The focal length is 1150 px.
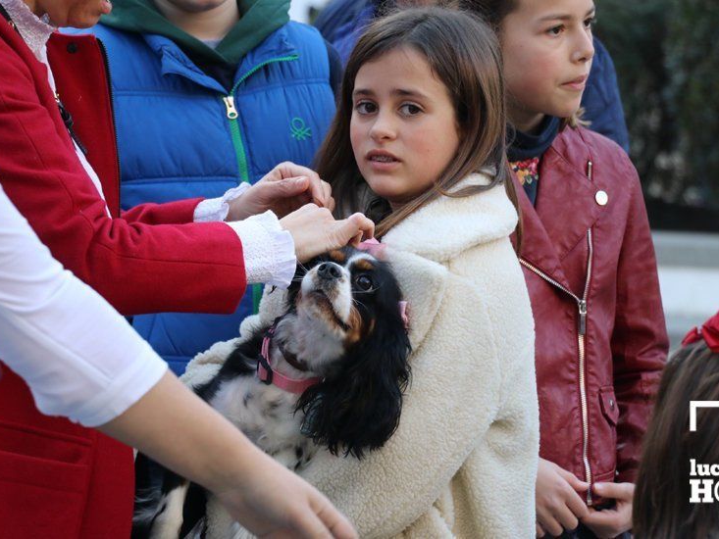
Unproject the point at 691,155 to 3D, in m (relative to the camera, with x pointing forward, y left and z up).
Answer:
(10.87, -3.14, 1.08)

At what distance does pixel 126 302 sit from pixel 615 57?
10.1m

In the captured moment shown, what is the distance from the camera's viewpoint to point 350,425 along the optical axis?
2487mm

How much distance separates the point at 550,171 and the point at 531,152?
80 millimetres

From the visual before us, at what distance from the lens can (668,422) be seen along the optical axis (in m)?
2.41

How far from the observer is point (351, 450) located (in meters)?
2.52

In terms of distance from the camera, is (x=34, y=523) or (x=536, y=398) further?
(x=536, y=398)

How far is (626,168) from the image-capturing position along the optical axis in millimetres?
3406

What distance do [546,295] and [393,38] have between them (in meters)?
0.80

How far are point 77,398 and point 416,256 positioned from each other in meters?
1.03

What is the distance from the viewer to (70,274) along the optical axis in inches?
70.3

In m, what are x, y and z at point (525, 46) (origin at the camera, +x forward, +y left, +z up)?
(3.23, -0.47, 0.63)

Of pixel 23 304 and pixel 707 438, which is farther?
pixel 707 438

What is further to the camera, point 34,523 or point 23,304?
point 34,523

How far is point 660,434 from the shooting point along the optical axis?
2.42m

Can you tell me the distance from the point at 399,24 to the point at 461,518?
1.21m

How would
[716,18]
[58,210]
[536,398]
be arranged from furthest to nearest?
[716,18] → [536,398] → [58,210]

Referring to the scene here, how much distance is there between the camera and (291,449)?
2.63 meters

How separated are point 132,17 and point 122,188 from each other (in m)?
0.50

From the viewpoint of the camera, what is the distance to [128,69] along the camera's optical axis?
3.24 m

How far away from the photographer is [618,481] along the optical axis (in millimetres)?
3241

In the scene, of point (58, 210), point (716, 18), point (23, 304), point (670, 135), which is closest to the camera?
point (23, 304)

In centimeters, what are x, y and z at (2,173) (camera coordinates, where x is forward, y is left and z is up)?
(218, 67, 18)
